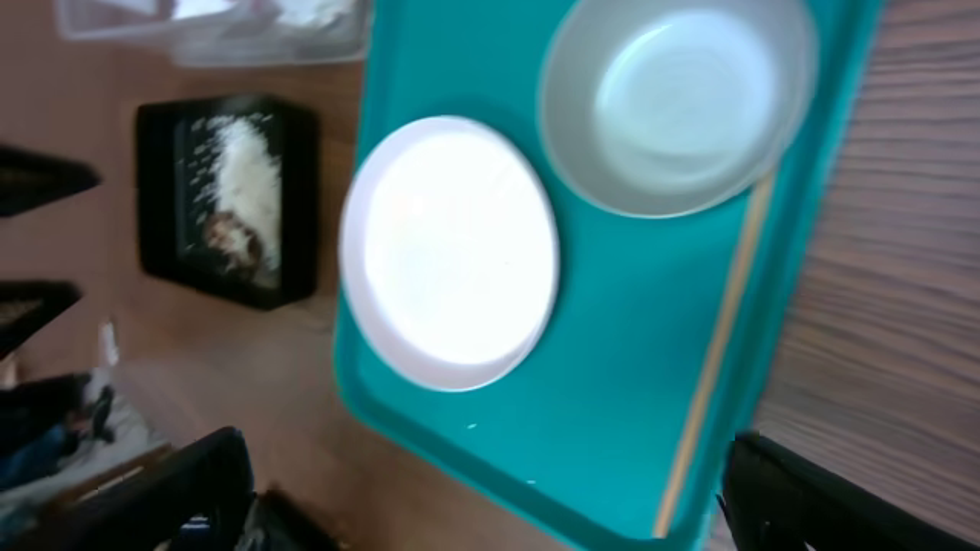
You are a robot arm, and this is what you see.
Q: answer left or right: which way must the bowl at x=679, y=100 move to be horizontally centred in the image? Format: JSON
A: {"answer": "left"}
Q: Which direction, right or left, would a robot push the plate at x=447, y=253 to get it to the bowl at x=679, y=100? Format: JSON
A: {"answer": "right"}
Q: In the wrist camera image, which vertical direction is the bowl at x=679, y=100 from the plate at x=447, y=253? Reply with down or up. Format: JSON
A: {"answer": "up"}
